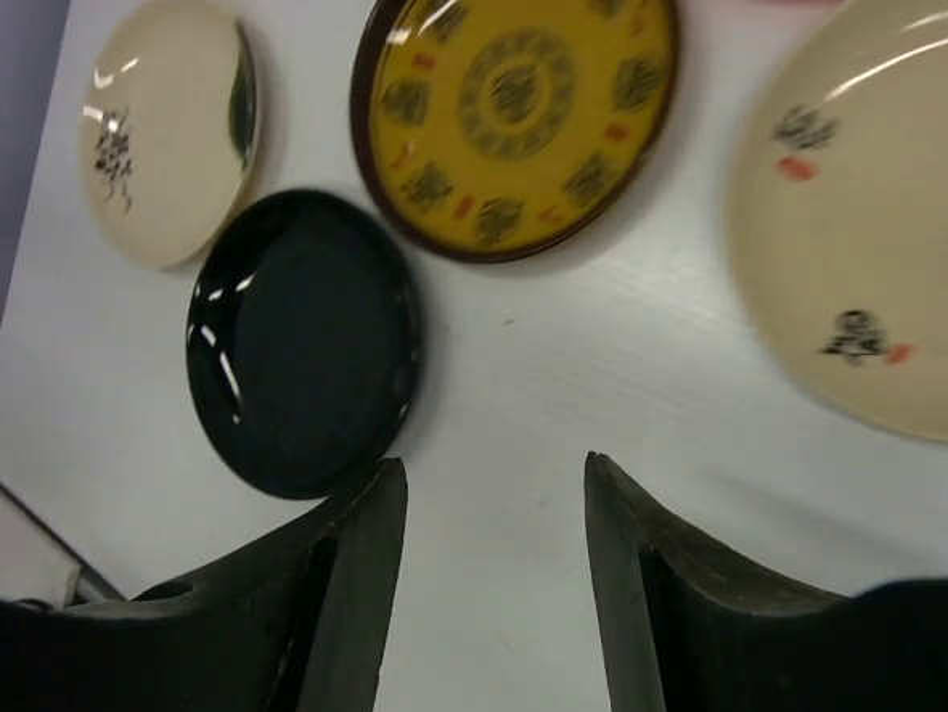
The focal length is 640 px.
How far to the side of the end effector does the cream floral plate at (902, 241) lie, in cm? right: 13.2cm
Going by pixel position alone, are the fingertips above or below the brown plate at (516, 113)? below
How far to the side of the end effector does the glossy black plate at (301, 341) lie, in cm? left: 10.4cm
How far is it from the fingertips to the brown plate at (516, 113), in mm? 179mm
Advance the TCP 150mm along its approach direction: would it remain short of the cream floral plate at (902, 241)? no
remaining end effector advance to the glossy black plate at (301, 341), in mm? 145mm
